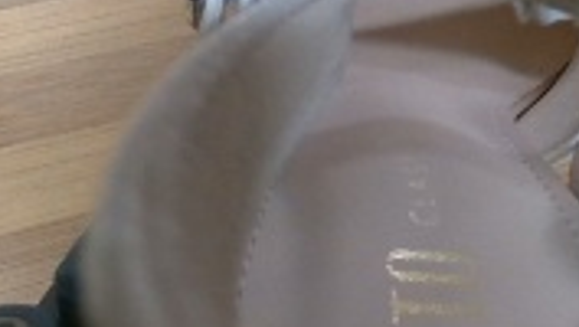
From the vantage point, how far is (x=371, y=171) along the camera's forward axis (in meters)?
0.10

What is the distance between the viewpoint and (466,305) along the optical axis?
0.254 ft

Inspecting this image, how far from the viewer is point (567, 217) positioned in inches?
3.53

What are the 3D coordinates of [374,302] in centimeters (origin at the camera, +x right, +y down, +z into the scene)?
(1.0, 1.5, 7.9)

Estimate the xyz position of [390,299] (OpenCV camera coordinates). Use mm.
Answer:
(11, 15, 79)

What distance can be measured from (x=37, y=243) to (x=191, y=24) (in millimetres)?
61

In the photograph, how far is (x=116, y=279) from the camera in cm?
7.6

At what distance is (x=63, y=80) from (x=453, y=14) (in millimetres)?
90

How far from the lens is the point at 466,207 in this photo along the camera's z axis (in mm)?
91

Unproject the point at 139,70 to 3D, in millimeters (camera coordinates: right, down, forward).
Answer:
(-34, -21, 162)

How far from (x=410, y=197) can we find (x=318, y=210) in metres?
0.01

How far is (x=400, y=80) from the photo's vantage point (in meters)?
0.15

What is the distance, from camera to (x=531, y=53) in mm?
157

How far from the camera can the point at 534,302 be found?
0.08 metres

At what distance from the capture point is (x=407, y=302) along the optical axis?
7.8 centimetres
